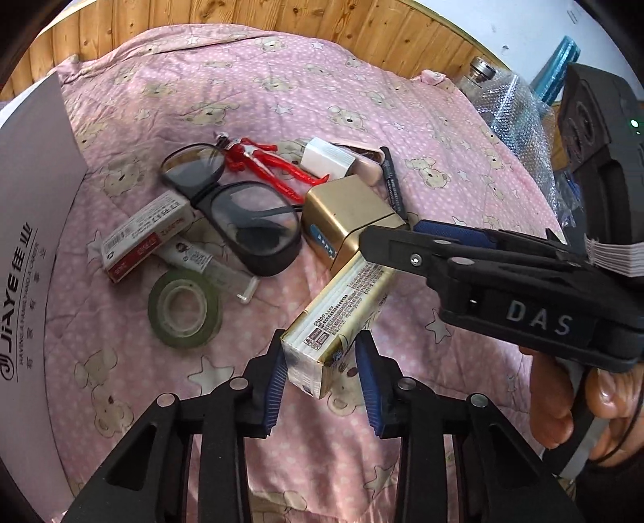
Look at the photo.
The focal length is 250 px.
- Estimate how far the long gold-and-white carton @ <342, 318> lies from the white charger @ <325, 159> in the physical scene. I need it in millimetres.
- About 147 mm, straight-line.
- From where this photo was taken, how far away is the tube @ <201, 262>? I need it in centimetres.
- The depth is 14.5 cm.
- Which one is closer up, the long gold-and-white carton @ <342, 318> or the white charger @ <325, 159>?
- Looks like the long gold-and-white carton.
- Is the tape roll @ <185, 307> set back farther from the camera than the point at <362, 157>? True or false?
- False
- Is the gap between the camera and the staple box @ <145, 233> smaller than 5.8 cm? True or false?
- False
